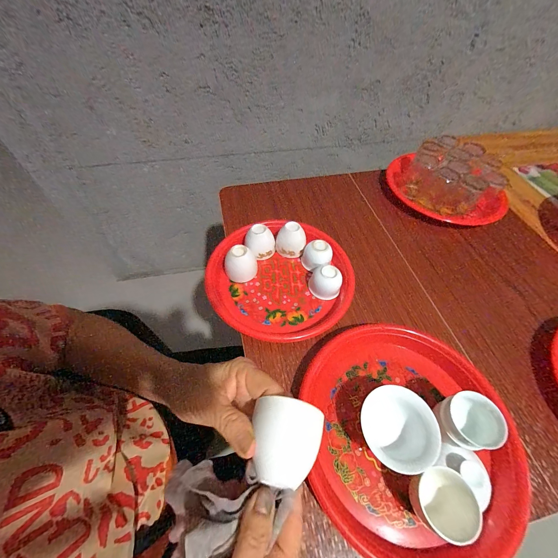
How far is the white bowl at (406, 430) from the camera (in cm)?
30.7
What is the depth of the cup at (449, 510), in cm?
27.2
